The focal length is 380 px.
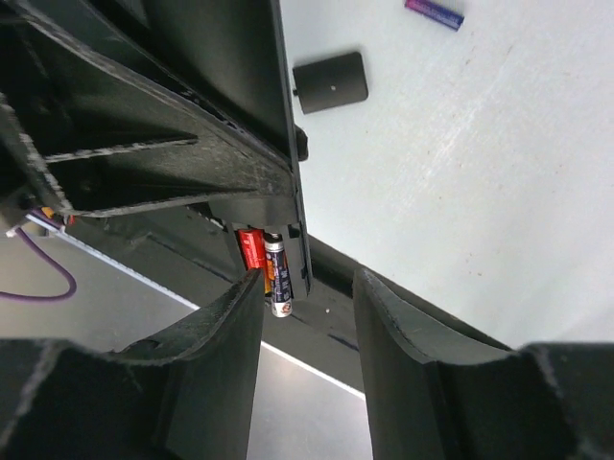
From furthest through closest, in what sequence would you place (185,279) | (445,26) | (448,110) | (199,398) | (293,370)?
(293,370)
(185,279)
(448,110)
(445,26)
(199,398)

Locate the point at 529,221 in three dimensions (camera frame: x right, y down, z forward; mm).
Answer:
(193, -10, 330)

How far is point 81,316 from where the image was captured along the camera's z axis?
50.7 centimetres

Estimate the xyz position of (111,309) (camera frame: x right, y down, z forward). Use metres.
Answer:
(-0.261, 0.100, 0.486)

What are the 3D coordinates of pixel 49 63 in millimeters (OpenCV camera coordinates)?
(-70, -45, 99)

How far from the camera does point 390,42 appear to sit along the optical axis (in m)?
0.28

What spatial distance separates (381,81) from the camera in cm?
29.8

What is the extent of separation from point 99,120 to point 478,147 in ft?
0.93

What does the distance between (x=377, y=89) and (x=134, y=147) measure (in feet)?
0.77

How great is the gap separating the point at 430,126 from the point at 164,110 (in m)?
0.25

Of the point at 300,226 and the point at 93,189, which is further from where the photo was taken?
the point at 300,226

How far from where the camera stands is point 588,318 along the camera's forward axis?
1.195ft

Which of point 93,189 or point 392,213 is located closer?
point 93,189

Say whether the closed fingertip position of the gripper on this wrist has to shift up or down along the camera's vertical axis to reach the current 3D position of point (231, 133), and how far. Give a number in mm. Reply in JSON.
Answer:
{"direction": "up", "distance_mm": 47}

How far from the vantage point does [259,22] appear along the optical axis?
0.10m

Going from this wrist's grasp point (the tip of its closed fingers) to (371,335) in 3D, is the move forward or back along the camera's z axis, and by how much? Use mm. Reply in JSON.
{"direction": "back", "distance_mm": 42}

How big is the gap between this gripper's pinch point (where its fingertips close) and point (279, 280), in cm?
2.5

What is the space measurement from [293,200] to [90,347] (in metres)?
0.54

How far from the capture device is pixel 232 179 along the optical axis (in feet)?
0.41

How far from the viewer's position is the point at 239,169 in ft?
0.40

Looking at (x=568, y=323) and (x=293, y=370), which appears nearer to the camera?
(x=568, y=323)

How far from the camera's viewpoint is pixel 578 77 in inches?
10.66

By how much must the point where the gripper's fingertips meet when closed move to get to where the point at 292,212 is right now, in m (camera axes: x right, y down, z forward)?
(-0.006, -0.024, -0.010)

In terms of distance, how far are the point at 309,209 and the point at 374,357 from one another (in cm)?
27.2

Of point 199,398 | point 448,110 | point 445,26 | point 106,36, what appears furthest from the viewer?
point 448,110

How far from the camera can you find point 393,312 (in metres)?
0.10

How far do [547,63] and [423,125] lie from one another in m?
0.10
